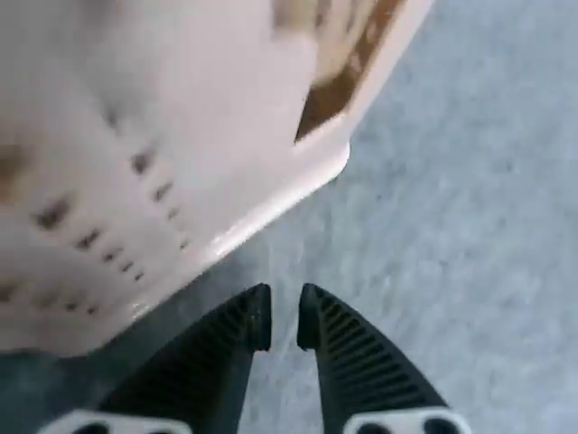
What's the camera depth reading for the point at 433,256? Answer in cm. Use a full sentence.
The point at 433,256 is at a depth of 16.6 cm.

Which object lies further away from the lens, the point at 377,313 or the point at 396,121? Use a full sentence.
Checking the point at 377,313 against the point at 396,121, the farther from the camera turns out to be the point at 396,121.

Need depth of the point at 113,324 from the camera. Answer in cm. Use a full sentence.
The camera is separated from the point at 113,324 by 13.1 cm.

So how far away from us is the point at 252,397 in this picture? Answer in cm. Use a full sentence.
The point at 252,397 is at a depth of 13.9 cm.

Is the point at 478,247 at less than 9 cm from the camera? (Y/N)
N

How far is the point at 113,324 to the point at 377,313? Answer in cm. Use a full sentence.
From the point at 113,324 to the point at 377,313 it is 9.3 cm.

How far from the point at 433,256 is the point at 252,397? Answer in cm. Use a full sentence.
The segment joining the point at 252,397 and the point at 433,256 has a length of 8.8 cm.

